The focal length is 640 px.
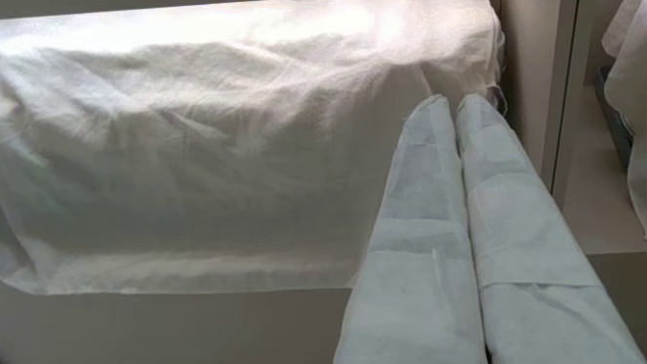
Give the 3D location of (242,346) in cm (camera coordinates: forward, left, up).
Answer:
(98.5, 11.7, -24.6)

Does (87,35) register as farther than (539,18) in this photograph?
Yes

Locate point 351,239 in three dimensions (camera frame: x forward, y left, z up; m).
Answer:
(0.822, -0.040, -0.073)

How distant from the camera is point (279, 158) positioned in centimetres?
80.8

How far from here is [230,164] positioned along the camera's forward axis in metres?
0.824

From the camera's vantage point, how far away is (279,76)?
2.663 ft

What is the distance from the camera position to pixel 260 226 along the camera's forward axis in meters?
0.853

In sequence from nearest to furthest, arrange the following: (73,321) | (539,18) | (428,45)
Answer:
1. (539,18)
2. (428,45)
3. (73,321)

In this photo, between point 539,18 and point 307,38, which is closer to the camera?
point 539,18

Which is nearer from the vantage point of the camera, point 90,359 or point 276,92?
point 276,92

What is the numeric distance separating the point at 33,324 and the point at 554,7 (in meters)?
0.827

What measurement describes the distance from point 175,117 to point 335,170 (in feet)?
0.691

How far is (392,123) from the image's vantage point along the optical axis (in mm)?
762

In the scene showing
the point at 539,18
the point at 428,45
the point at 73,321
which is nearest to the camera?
the point at 539,18

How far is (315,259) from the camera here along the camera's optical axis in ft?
2.737

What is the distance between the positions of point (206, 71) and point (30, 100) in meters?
0.228

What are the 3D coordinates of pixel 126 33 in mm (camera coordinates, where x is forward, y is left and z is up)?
(874, 258, 198)

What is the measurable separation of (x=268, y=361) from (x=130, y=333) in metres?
0.208

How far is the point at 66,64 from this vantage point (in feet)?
2.858

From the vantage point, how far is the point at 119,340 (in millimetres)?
987

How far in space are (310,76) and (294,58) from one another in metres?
0.042

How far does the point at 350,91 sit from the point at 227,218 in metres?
0.241

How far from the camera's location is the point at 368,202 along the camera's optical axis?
79.9 cm
